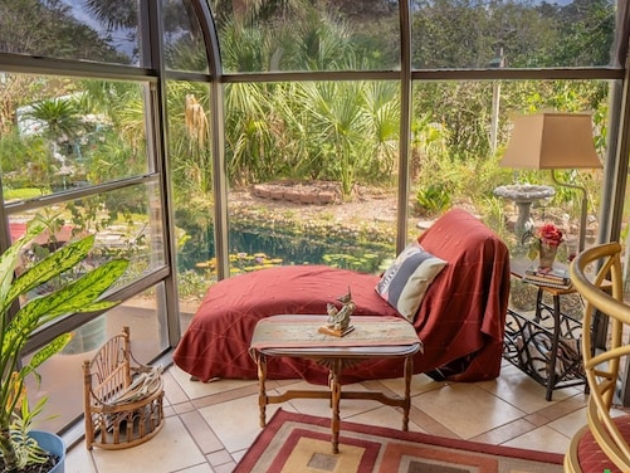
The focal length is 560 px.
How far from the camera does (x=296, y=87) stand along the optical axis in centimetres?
402

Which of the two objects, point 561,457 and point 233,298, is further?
point 233,298

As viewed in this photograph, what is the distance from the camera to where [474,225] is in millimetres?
3276

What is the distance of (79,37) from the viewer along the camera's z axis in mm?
2736

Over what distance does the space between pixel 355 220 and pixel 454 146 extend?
0.89m

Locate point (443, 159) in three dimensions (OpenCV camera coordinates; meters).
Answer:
(0.89, -0.54, 3.93)

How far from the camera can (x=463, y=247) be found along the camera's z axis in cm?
310

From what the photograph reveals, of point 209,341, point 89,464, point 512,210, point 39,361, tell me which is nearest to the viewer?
point 39,361

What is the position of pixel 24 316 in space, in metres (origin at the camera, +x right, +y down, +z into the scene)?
(-1.00, 0.28, 1.91)

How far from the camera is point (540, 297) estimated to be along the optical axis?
347 cm

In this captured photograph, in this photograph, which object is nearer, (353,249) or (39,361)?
(39,361)

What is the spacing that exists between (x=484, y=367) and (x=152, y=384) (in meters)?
1.85

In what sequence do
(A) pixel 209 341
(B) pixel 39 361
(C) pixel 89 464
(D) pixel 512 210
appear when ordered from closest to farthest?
(B) pixel 39 361, (C) pixel 89 464, (A) pixel 209 341, (D) pixel 512 210

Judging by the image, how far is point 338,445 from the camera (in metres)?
2.64

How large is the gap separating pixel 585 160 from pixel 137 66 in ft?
8.29

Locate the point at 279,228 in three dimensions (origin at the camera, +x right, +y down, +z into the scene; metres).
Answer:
(-0.27, -0.06, 4.34)

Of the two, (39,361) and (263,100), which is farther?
(263,100)

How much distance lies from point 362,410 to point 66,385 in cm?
154

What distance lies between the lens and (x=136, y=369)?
297 cm

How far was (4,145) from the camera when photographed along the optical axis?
2305mm

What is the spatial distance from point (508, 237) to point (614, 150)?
33.4 inches

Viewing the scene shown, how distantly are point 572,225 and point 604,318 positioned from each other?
0.63 metres

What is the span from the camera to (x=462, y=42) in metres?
3.66
